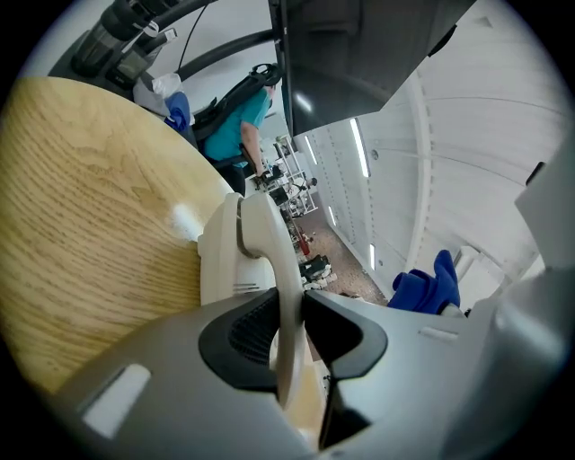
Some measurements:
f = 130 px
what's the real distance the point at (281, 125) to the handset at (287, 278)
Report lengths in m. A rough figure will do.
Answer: 3.29
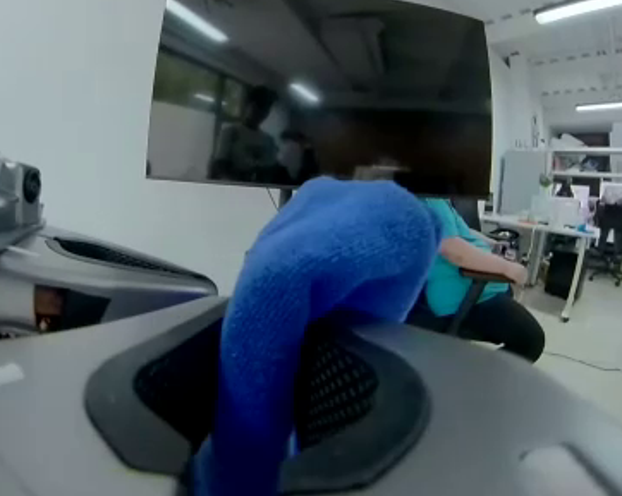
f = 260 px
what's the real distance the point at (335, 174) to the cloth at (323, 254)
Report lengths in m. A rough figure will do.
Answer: 0.76
